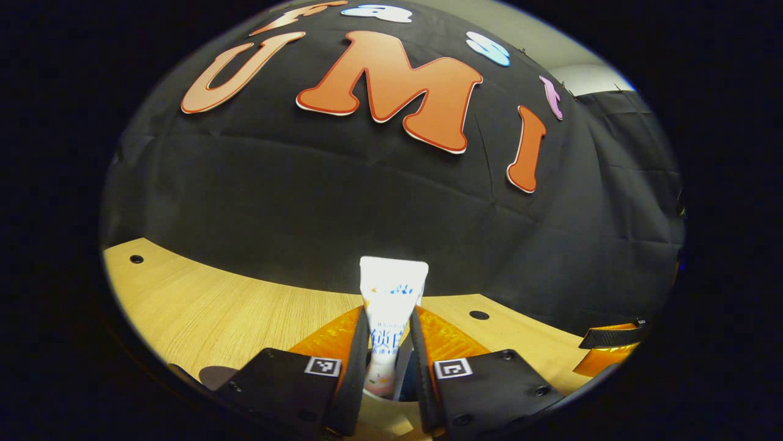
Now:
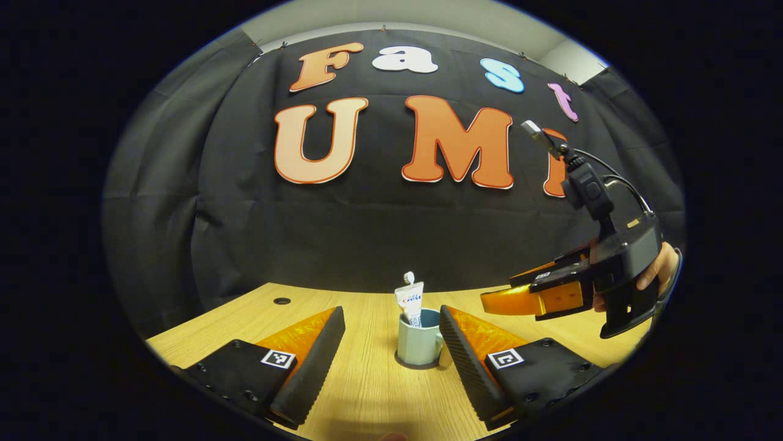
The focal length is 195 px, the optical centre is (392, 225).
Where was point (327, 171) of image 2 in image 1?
[215, 98]
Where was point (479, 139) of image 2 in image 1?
[428, 82]
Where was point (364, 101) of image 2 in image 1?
[301, 34]
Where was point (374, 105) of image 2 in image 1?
[310, 37]
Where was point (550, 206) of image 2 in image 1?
[511, 199]
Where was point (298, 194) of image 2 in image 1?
[182, 126]
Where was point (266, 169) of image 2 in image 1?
[178, 101]
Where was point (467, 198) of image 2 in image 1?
[390, 152]
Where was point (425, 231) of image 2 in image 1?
[306, 190]
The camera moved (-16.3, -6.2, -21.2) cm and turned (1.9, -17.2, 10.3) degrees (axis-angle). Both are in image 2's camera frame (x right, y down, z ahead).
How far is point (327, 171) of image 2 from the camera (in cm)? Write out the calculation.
Match in image 1: (215, 98)
Lens distortion: too large to triangulate
Depth ≈ 51.7 cm
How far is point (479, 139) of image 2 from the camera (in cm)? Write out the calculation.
Match in image 1: (428, 82)
Lens distortion: too large to triangulate
Depth ≈ 51.8 cm
